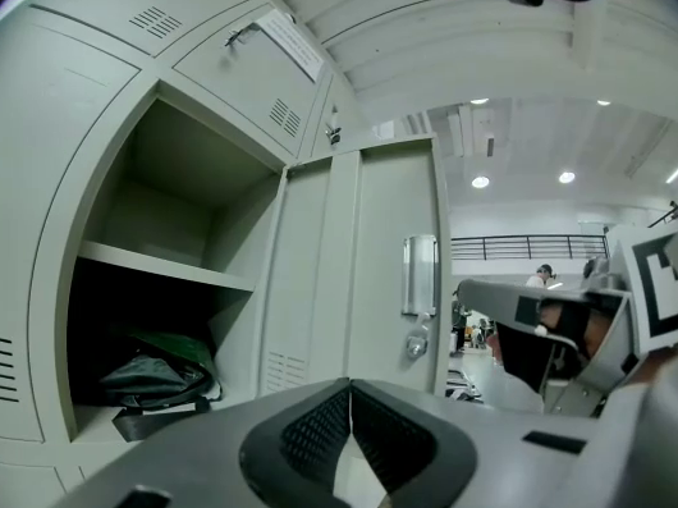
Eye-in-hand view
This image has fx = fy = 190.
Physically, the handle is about 0.092 m in length.
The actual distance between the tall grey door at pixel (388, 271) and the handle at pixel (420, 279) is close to 0.038 m.
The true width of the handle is 0.035 m.
